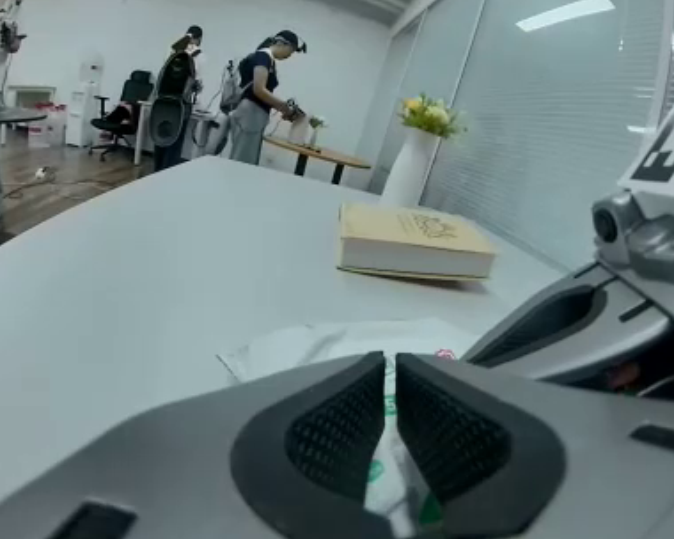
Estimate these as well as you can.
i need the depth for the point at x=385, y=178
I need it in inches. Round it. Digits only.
87
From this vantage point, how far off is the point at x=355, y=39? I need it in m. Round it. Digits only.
2.86
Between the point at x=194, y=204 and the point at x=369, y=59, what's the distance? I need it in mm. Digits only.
3857
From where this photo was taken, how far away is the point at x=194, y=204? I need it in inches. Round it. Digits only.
16
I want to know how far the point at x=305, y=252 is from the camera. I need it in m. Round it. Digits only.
0.36
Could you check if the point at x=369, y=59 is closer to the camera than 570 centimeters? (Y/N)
Y
